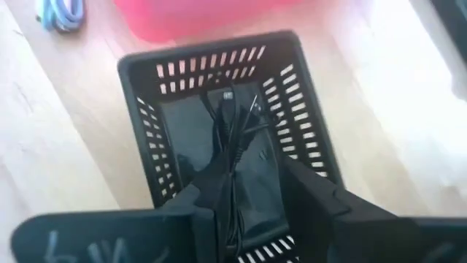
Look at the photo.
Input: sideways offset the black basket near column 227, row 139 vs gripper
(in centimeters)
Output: Around 1.5 centimeters to the left.
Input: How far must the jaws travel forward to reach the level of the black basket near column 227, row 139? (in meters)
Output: The black basket near column 227, row 139: 0.070 meters.
